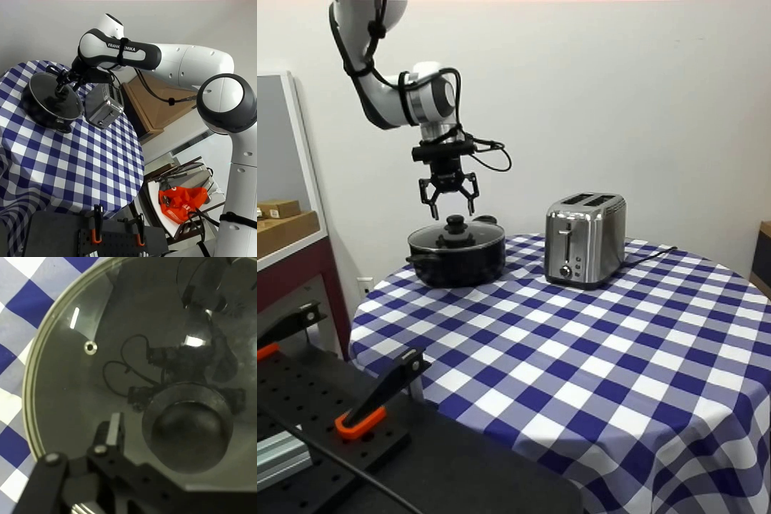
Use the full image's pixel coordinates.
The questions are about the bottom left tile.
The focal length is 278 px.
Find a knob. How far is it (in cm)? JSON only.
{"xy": [190, 435], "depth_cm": 16.9}
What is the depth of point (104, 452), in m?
0.12
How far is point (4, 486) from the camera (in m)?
0.36
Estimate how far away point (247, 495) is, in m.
0.10
